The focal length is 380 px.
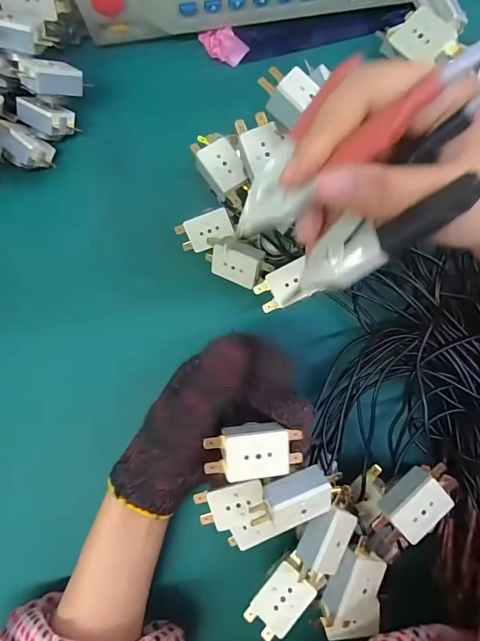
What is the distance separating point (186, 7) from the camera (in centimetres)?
30.7

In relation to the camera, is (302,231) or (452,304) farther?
(452,304)

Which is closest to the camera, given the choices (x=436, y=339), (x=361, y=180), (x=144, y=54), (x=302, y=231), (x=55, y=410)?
(x=361, y=180)

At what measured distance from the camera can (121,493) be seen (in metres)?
0.252

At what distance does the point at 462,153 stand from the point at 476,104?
1.7 cm

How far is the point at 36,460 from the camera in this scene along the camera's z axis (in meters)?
0.564

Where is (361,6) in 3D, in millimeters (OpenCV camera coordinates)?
(106, -275, 332)

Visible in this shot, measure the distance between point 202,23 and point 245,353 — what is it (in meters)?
0.287

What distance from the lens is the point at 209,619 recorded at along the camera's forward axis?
29.8 cm

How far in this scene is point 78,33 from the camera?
335 mm

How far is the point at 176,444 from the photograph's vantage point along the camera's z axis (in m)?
0.238

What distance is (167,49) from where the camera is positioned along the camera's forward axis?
35.8 centimetres

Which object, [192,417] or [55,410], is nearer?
[192,417]

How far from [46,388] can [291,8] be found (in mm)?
553

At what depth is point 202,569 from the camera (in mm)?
303

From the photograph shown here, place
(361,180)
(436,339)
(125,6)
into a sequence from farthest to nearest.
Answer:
(125,6) → (436,339) → (361,180)

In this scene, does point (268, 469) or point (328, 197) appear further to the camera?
point (268, 469)

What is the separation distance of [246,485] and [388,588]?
0.680 ft

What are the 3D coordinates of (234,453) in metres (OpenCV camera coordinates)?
(-0.003, 0.078, 0.220)

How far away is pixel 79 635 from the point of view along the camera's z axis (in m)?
0.245

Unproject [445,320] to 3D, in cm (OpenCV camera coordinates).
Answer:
(14.5, 0.0, 26.7)

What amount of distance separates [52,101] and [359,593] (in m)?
0.423

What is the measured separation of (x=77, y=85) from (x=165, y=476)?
306 mm
